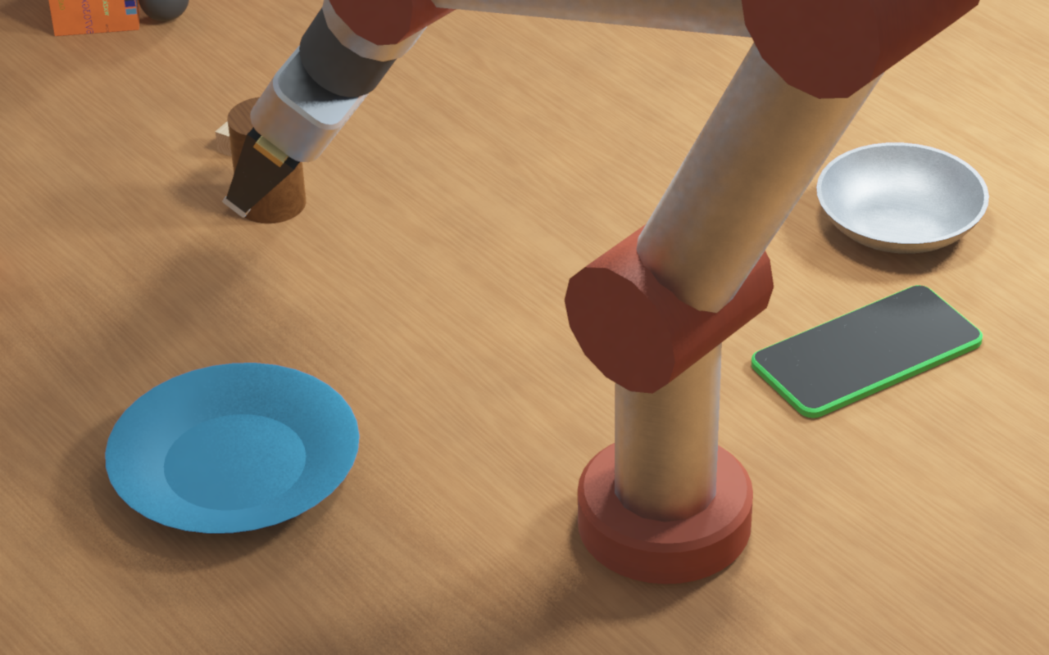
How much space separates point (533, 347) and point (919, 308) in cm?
27.0

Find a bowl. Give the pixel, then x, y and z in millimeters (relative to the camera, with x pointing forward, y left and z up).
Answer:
(902, 196), at (1776, -280, 97)

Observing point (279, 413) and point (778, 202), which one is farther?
point (279, 413)

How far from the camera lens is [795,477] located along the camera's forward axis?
1.549m

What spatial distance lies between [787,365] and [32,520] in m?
0.510

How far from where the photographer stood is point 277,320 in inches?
66.36

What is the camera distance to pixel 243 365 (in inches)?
63.74

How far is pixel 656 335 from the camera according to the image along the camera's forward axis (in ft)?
4.429

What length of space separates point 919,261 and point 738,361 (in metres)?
0.175

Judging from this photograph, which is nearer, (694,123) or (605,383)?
(605,383)

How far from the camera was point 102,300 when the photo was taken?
1707 millimetres

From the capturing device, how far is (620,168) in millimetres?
1818

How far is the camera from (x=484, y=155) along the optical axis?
1.836 meters

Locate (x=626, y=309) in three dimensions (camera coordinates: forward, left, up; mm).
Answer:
(1357, -58, 10)

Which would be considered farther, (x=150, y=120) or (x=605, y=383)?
(x=150, y=120)

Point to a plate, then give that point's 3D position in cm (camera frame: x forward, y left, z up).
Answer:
(232, 448), at (157.7, 19.2, -8.0)

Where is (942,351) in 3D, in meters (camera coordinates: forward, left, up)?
(1.631, -0.284, -0.016)

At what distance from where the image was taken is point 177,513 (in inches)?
59.72

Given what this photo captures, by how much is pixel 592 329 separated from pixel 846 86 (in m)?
0.289
